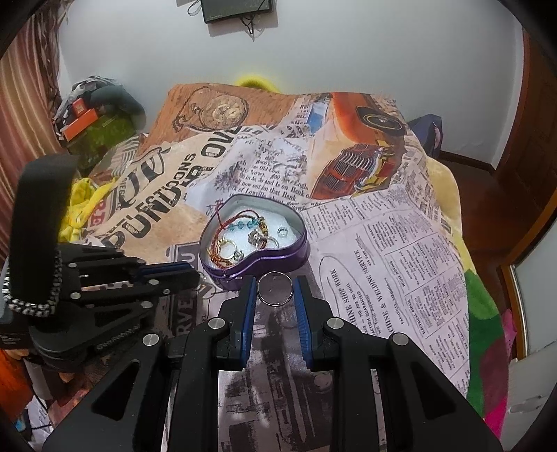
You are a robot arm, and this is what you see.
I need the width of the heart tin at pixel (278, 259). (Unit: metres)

I'd say 0.102 m.

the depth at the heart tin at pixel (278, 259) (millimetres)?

184 mm from the camera.

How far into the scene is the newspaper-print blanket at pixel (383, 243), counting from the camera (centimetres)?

About 19.9 cm from the camera.

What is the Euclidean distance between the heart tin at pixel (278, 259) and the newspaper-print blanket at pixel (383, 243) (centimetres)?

Roughly 11.0 cm in a straight line.

